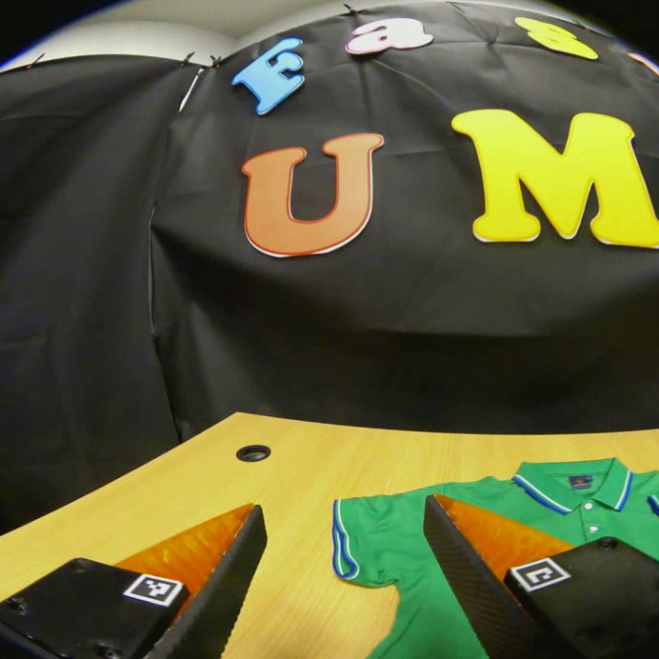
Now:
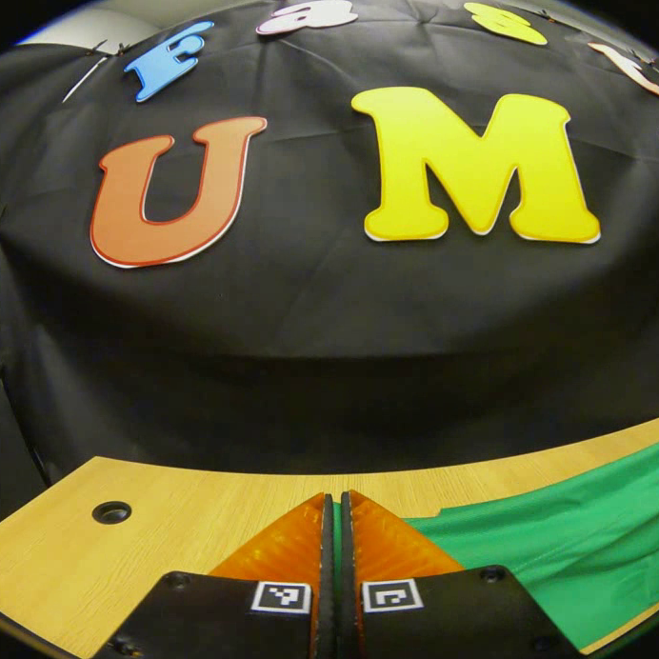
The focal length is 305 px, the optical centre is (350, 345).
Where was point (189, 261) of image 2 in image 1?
[333, 253]
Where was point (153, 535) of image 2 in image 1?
[289, 470]
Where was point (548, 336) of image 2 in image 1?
[620, 327]
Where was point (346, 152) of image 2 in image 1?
[453, 167]
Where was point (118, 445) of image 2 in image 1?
[256, 403]
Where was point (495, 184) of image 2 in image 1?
[577, 196]
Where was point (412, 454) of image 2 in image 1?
[505, 422]
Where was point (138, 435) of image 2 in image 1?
[271, 395]
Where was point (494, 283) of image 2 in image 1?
[577, 279]
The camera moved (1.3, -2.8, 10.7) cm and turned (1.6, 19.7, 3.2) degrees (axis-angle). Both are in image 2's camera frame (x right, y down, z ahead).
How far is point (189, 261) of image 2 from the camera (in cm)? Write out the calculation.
Same point in image 1: (333, 253)
Lens distortion: too large to triangulate
Estimated depth ≈ 36.4 cm
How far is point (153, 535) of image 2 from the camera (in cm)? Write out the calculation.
Same point in image 1: (289, 470)
Lens distortion: too large to triangulate
Estimated depth ≈ 22.8 cm
